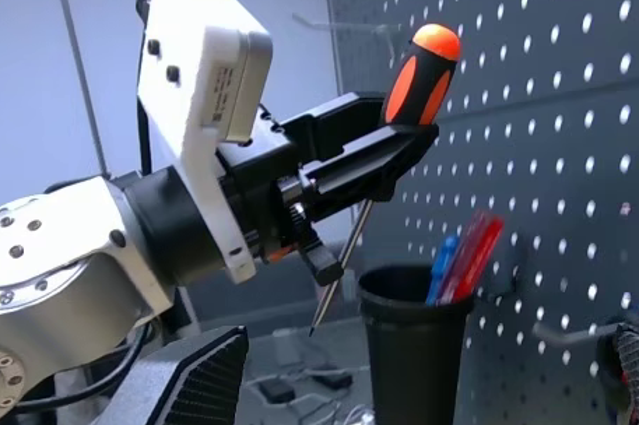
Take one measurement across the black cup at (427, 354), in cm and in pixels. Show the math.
Physical size: about 5.9 cm
Endpoints: (369, 354), (460, 354)
Size in pixels = 460 - 369 = 91 px
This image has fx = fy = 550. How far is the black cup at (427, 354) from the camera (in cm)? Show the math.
Depth = focal length * physical size / size in pixels = 550 * 5.9 / 91 = 35.7 cm
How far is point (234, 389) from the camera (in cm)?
9.5
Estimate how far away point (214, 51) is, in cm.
16.1
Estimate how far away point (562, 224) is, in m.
0.31
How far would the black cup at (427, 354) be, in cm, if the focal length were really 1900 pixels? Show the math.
Depth = focal length * physical size / size in pixels = 1900 * 5.9 / 91 = 123.2 cm
